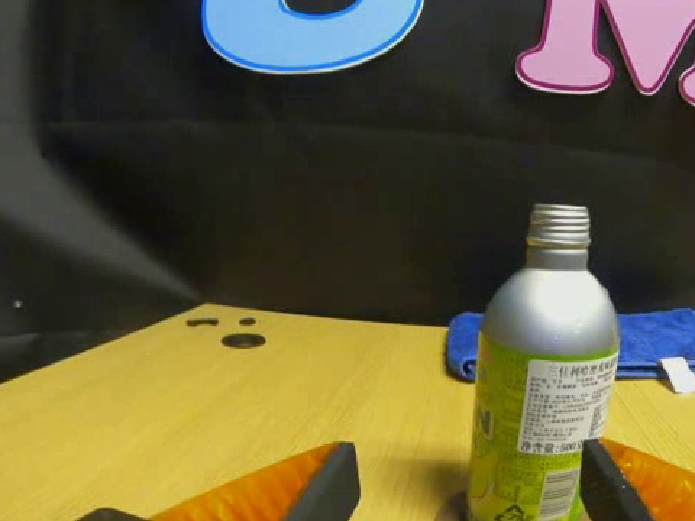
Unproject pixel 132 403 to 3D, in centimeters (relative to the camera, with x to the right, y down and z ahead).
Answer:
(-20.5, 14.5, 37.6)

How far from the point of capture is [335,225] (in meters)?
0.558

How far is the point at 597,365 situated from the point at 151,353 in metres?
0.480

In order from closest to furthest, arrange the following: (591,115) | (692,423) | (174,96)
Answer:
(692,423), (591,115), (174,96)

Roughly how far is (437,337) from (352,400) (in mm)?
179

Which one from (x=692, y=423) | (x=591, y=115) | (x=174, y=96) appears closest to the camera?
(x=692, y=423)

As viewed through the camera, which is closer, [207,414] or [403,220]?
[207,414]

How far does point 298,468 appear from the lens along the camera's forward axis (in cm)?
13.4

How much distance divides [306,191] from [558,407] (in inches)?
17.54

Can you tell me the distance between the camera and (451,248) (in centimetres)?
53.0

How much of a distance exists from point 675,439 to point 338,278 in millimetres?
429

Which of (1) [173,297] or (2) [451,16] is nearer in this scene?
(2) [451,16]

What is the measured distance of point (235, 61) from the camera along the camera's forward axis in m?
0.523

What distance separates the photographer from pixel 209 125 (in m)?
0.561

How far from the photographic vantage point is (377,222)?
0.543 metres

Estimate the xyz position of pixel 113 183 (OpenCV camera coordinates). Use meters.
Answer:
(-0.356, -0.120, 0.622)

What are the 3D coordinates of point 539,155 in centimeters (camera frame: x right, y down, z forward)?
(21.1, -13.5, 47.2)

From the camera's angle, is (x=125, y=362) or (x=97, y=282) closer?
(x=125, y=362)

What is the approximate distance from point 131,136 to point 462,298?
0.523 meters

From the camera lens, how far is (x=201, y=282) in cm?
63.7

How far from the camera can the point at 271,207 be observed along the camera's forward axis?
573mm

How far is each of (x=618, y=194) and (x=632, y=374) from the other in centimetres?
23.7

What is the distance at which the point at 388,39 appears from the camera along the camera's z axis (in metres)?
0.468
